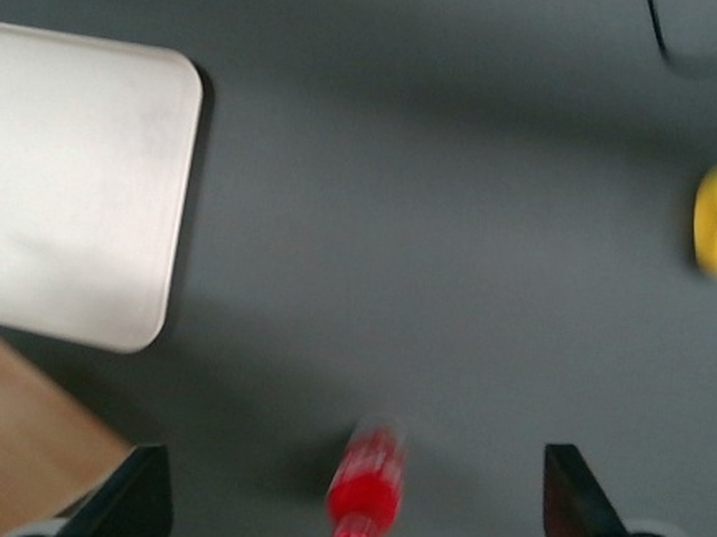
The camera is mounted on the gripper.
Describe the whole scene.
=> The camera looks down on a plain grey surface, with a pale, flat object with rounded corners at the left and a wood-coloured piece below it. A red, bottle-like item lies near the bottom between two dark gripper fingers. Part of a yellow object shows at the right edge, and a thin black line, perhaps a cable, is at the top right.
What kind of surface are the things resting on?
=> They are on a plain, dark grey surface.
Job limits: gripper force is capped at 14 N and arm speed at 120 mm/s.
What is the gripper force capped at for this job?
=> 14 N
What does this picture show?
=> A gripper's view looking down at a grey surface with a pale, round-cornered tray-like object, a red item between the gripper's fingers, and a yellow object partly in view.
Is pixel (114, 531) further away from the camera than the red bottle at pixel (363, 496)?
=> No.
